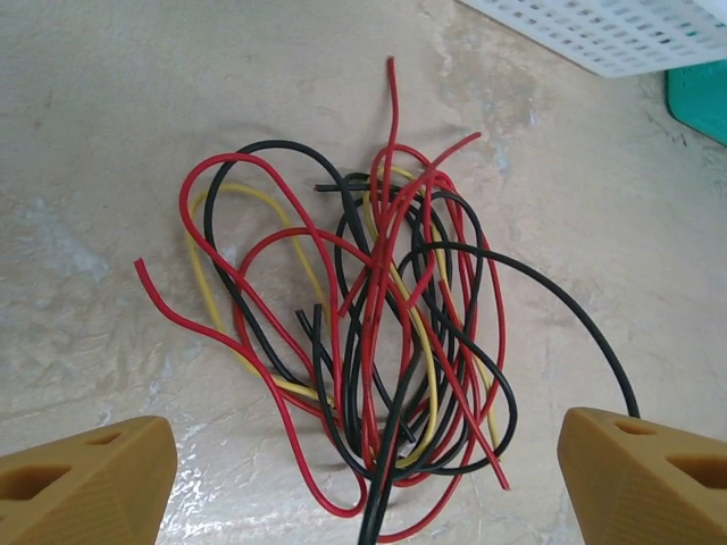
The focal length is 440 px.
- Suppose the white basket at column 615, row 39 gets flicked horizontally so it crosses the whole picture before leaving. Does it go left or right?
- Left.
- Which way should the white basket at column 615, row 39 slide to reach the nearer side edge of the photo, left or right?
- Right.
